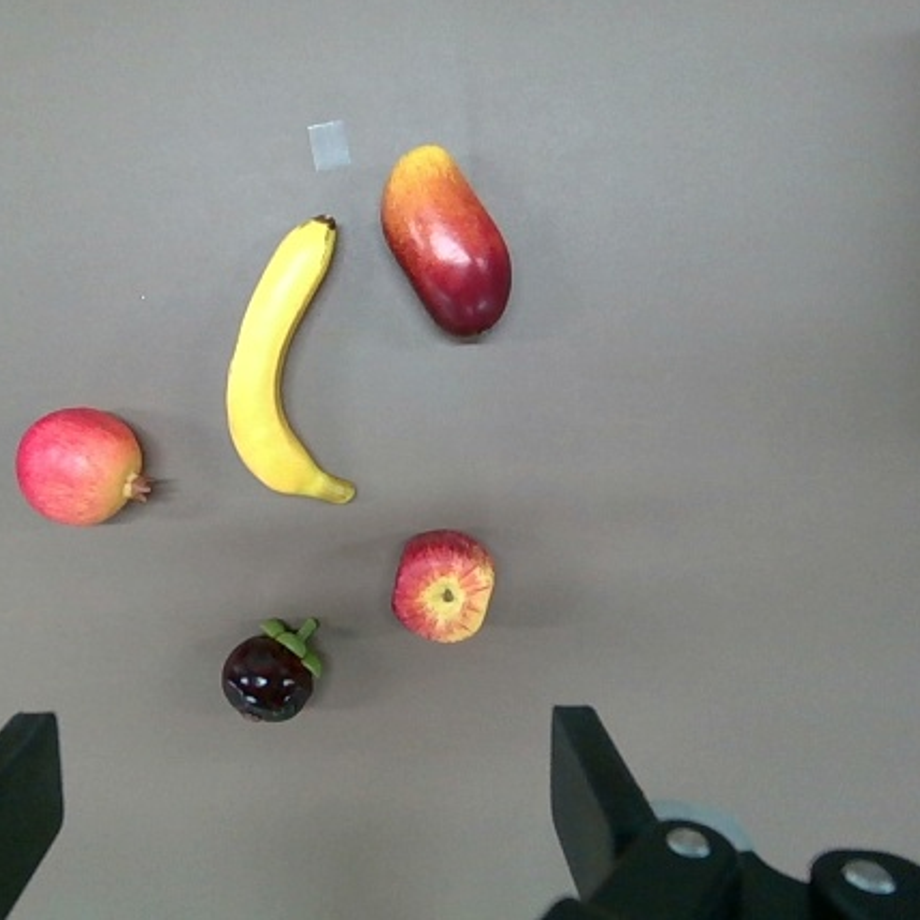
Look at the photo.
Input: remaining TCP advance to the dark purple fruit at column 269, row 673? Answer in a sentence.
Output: To be level with the dark purple fruit at column 269, row 673, the gripper must still advance 368 mm.
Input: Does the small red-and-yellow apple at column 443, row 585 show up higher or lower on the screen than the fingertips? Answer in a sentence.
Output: The small red-and-yellow apple at column 443, row 585 is higher in the picture.
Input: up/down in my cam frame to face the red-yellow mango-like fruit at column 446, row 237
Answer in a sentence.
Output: To line up on the red-yellow mango-like fruit at column 446, row 237, the camera view shows the gripper should go up.
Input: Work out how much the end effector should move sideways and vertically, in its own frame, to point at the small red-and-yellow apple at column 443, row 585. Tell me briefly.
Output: Shift 60 mm to the right and 76 mm down.
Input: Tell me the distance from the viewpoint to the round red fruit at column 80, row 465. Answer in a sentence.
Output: From the lens, the round red fruit at column 80, row 465 is about 521 mm away.
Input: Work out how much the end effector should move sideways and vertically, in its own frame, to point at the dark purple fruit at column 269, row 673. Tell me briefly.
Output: Go 52 mm to the left and 140 mm down.
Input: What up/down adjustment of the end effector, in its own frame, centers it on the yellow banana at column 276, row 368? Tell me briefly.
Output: Go 58 mm up.
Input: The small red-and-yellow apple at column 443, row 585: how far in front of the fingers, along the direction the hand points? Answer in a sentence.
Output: The approach-axis offset between the TCP and the small red-and-yellow apple at column 443, row 585 is 349 mm.
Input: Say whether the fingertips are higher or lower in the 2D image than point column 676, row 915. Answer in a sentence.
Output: The fingertips are higher in the 2D image.
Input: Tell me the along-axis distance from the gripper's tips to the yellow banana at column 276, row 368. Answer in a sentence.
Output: The remaining forward travel before the fingers are even with the yellow banana at column 276, row 368 is 386 mm.
